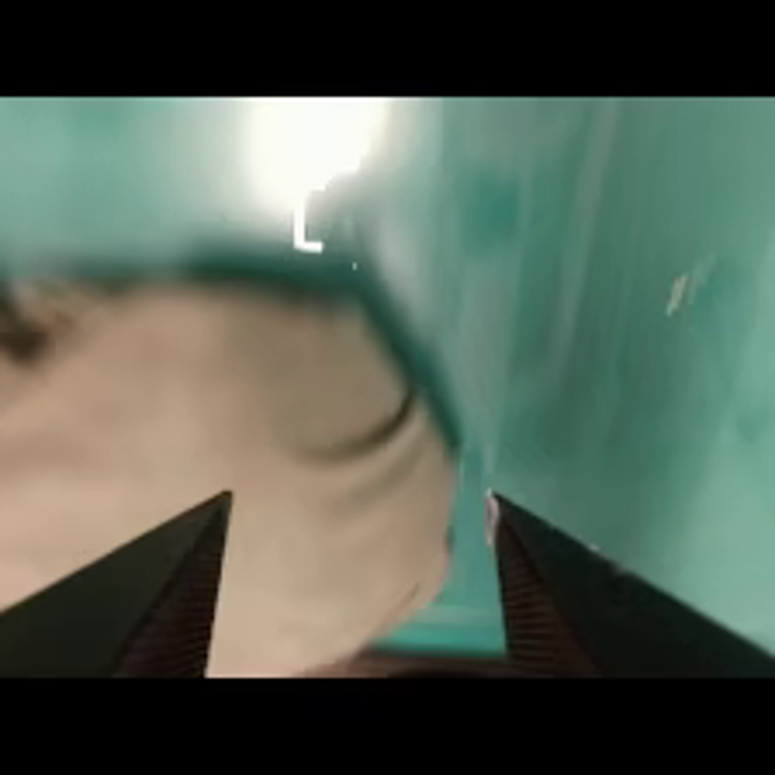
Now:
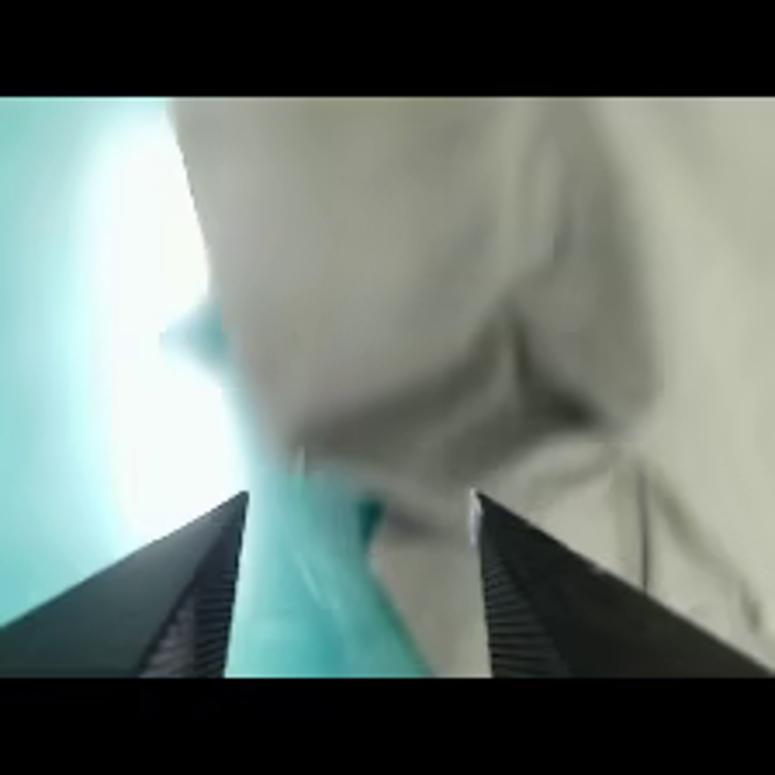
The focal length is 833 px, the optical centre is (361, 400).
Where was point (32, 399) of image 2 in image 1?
out of view
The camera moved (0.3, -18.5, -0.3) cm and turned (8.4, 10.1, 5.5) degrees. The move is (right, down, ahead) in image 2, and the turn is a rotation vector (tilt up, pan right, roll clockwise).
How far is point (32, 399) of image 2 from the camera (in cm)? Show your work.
Same point in image 1: out of view, so can't triangulate
Depth by eye ≈ 29.0 cm
